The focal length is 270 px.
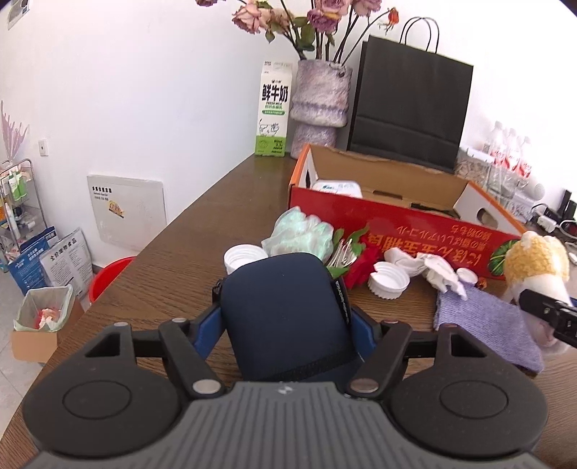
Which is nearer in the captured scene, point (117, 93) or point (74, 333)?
point (74, 333)

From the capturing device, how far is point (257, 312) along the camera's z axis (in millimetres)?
125

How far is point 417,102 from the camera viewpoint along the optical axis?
0.480 m

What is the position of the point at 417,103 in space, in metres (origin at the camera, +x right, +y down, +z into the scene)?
(0.286, -0.301, 0.481)

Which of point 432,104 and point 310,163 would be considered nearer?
point 310,163

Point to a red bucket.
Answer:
(108, 278)

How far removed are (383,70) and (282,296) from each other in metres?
0.559

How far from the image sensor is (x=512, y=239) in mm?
243

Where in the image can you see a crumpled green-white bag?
(301, 235)

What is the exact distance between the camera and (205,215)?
0.345 metres

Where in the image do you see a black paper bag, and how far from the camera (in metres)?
[411, 108], 0.490 metres

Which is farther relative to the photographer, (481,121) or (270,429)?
(481,121)

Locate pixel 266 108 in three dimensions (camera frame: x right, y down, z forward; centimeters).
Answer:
(-4.6, -30.5, 56.1)

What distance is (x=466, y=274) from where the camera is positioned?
0.265 meters

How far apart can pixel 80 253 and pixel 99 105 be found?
72.8 cm

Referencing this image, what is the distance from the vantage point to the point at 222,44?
1.885ft

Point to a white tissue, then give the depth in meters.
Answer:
(433,269), 0.224 meters

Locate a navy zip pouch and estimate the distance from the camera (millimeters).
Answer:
(281,303), 127 millimeters

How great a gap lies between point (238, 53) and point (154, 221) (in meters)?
0.651

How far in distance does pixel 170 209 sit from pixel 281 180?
1.857 feet

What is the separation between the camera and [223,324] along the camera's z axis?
132 millimetres

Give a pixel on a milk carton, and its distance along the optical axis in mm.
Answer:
[272,112], 567 mm

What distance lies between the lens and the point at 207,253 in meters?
0.276
